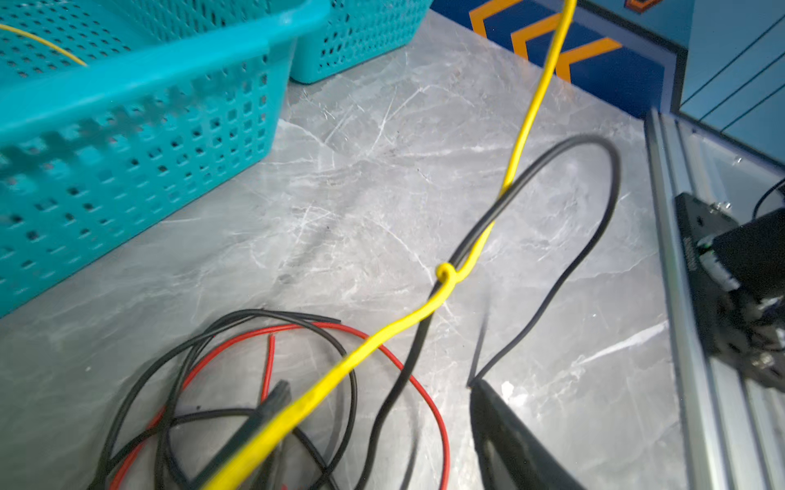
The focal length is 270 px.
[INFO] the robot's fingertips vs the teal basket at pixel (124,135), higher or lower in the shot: Lower.
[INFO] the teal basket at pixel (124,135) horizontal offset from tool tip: 105mm to the left.
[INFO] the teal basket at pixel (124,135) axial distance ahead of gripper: 54mm.
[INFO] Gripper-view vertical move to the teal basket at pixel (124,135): Up.
